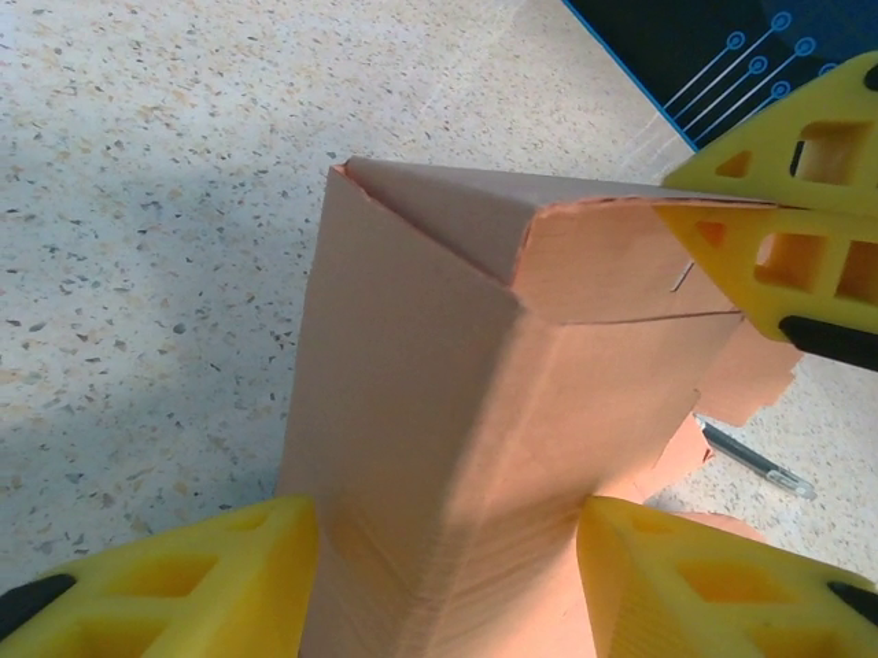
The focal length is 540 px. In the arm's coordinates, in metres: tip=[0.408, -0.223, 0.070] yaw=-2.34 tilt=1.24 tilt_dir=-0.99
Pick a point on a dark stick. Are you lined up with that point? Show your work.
Dark stick: pixel (749, 462)
Spot straight below the gripper: (446, 524)
Error right in the image ≈ 0.229 m
Error up in the image ≈ 0.098 m
Image right, in the arm's axes = (cos(yaw), sin(yaw)) = (cos(-2.34), sin(-2.34)) = (-0.696, -0.718)
Image up, in the arm's axes = (-sin(yaw), cos(yaw)) = (0.718, -0.696)
Move = error right × image right + error up × image up = 0.229 × (-0.696, -0.718) + 0.098 × (0.718, -0.696) = (-0.089, -0.233) m
Goal = tip + move = (0.408, -0.223) + (-0.089, -0.233) = (0.319, -0.456) m
Length of the move = √((-0.089)² + (-0.233)²) = 0.249 m
Lined up (within 0.02 m)? 0.249 ≥ 0.02, so no
